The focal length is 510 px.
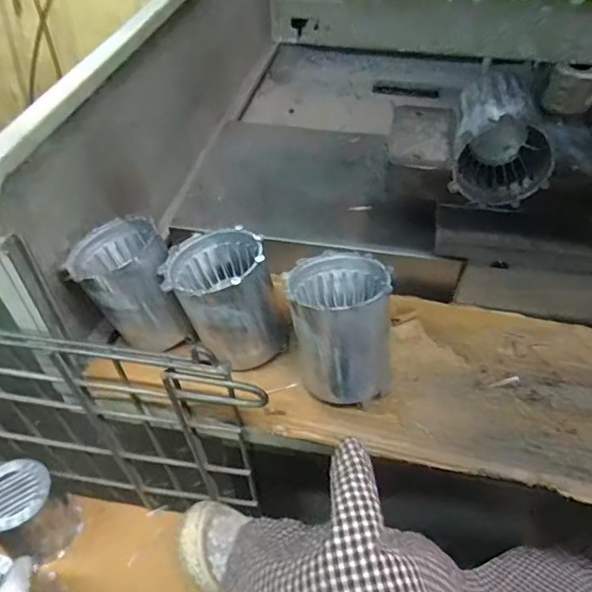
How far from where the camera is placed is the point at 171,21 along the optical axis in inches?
25.75

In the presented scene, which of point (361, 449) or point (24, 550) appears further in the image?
point (24, 550)

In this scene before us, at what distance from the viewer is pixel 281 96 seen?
1.057 meters

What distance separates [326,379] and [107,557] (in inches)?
16.30

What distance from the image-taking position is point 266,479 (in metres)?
0.867

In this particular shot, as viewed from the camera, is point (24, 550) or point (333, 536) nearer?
point (333, 536)

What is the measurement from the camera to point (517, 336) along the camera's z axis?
55.8 centimetres

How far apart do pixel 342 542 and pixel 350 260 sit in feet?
0.845

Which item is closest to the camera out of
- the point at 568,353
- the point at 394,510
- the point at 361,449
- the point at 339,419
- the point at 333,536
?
the point at 333,536

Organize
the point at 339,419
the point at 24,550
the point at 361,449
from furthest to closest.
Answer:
1. the point at 24,550
2. the point at 339,419
3. the point at 361,449

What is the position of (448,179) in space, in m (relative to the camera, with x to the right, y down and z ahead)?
(0.157, -0.119, 0.526)

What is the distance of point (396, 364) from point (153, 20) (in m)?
0.475

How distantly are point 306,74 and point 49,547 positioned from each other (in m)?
1.023

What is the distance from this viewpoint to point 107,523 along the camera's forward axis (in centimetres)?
68.7

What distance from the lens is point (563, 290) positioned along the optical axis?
56.0cm

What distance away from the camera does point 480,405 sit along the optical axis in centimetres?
49.8

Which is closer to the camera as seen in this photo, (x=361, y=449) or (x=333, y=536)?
(x=333, y=536)

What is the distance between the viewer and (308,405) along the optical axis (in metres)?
0.494

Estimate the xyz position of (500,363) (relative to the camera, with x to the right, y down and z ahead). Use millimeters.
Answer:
(217, 71, 536)

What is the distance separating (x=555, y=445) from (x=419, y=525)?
643mm

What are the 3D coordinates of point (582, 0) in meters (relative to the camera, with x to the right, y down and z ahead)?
(0.170, -0.175, 0.306)

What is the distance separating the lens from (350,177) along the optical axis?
0.665 m

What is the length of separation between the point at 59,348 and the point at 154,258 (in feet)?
0.381
